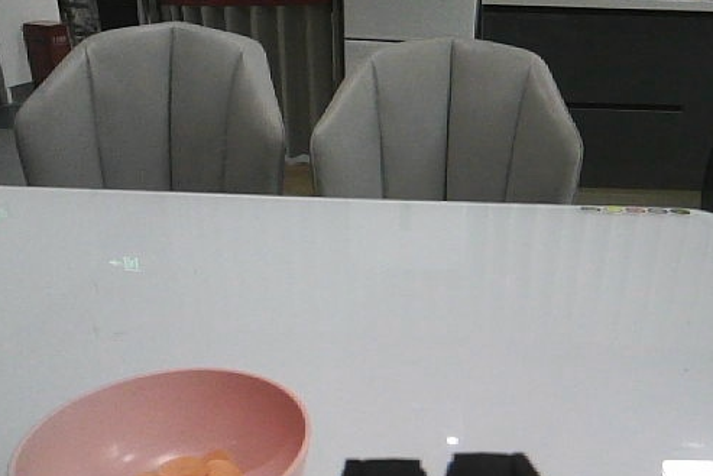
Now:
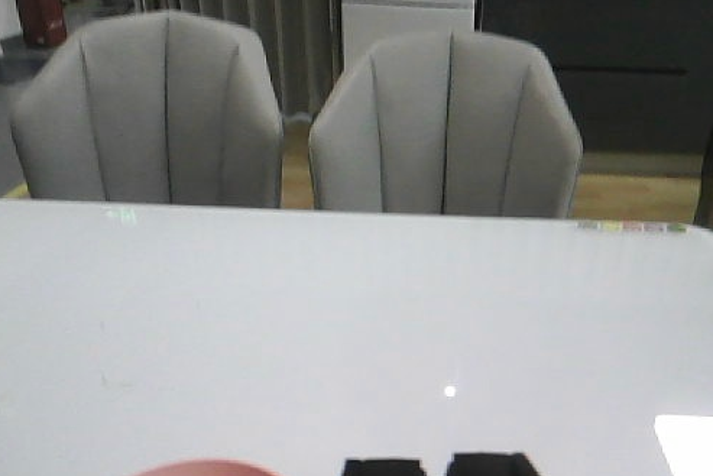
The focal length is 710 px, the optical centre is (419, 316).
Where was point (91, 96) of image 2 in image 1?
[95, 102]
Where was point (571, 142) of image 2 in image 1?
[573, 144]
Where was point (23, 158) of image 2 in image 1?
[25, 162]
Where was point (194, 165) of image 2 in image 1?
[195, 172]
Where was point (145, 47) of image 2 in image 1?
[150, 54]
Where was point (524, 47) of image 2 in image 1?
[524, 53]
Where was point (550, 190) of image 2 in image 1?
[552, 187]
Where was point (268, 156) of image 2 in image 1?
[270, 158]
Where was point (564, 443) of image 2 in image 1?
[573, 385]
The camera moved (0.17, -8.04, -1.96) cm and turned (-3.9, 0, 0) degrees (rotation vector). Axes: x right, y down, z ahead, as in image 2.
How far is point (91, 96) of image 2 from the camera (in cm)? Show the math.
Match in image 1: (95, 102)
Lens distortion: small
Without the rotation = (95, 102) rotated by (3.9, 0, 0) degrees = (87, 48)
Disparity in y = 48 - 96 = -48 px
Pixels from centre = 48 - 316 = -268 px
Depth = (focal length * move down - pixels from centre * move ahead) / disparity = (710 * (-8.04) - (-268) * (-1.96)) / (-48) = (-5708.4 - 525.28) / (-48) = -6233.68 / (-48) = 129.9 cm
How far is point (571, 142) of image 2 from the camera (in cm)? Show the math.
Match in image 1: (573, 144)
Lens distortion: small
Without the rotation = (573, 144) rotated by (3.9, 0, 0) degrees = (576, 92)
Disparity in y = 92 - 142 = -50 px
Pixels from centre = 92 - 316 = -224 px
Depth = (focal length * move down - pixels from centre * move ahead) / disparity = (710 * (-8.04) - (-224) * (-1.96)) / (-50) = (-5708.4 - 439.04) / (-50) = -6147.44 / (-50) = 122.9 cm
